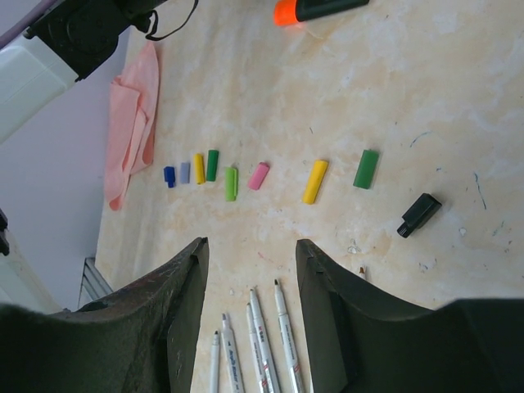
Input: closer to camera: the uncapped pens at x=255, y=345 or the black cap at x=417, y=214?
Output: black cap
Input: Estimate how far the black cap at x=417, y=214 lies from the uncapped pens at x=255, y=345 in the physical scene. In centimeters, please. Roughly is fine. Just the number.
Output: 21
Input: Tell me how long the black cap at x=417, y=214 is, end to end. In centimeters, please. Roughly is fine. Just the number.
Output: 3
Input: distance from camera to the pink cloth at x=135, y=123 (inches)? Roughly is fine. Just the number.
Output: 25
